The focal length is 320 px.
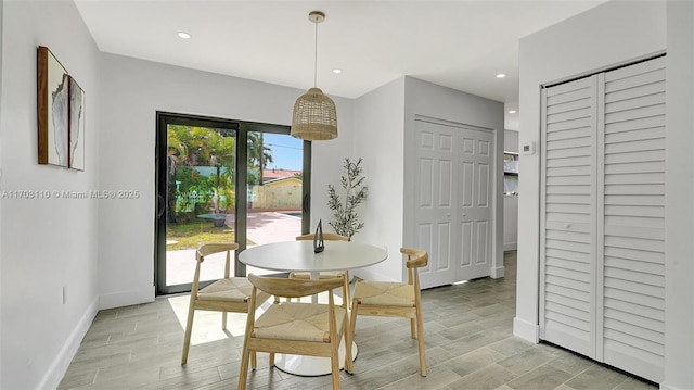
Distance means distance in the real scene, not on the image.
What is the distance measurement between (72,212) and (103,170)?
1.03 meters

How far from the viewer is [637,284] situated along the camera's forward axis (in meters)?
2.08

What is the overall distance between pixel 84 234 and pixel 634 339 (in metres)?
4.12

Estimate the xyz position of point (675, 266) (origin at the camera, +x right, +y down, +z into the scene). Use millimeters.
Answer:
(1777, 388, 1734)

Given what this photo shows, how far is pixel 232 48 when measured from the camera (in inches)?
118

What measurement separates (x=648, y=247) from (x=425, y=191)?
2155 millimetres

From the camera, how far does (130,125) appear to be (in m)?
3.29

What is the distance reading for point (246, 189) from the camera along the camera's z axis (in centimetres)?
396

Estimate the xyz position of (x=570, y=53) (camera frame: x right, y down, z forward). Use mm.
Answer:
(1673, -1053, 2393)

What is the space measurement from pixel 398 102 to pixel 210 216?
8.52 ft

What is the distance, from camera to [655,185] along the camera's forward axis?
6.56 ft

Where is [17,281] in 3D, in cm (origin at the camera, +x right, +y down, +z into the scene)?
(-157, 41, 152)

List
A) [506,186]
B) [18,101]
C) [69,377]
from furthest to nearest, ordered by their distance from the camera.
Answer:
[506,186] > [69,377] > [18,101]

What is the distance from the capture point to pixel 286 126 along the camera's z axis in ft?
13.8

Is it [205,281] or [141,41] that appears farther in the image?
[205,281]

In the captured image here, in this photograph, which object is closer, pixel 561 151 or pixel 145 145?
pixel 561 151

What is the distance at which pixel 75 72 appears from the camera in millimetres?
2371

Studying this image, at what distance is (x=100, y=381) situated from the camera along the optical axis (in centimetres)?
200

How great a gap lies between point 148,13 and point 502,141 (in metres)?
4.34

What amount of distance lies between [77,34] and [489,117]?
4503 millimetres

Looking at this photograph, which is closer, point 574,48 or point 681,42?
point 681,42

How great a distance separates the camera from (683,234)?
1.71m

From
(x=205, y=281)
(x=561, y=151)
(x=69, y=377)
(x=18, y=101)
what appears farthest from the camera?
(x=205, y=281)
